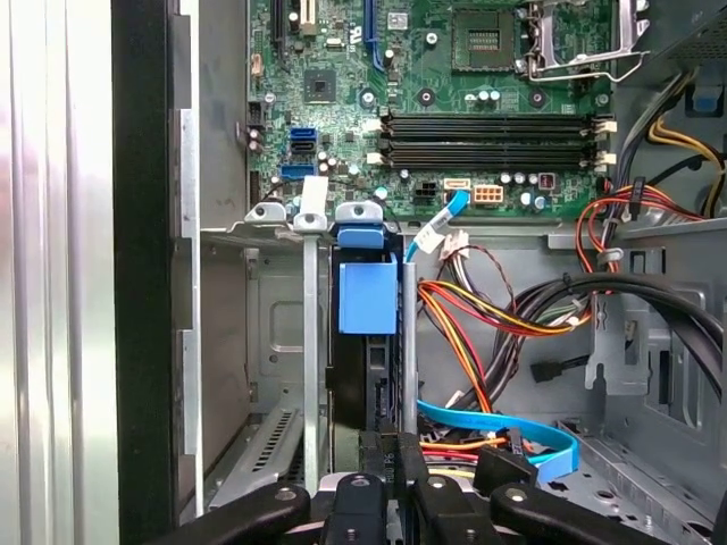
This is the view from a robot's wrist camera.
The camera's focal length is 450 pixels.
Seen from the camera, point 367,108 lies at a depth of 304 mm.
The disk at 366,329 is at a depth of 167 mm.
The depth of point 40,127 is 321 mm.
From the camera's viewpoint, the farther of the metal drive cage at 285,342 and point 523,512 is the metal drive cage at 285,342.
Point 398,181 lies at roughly 304 mm from the camera.
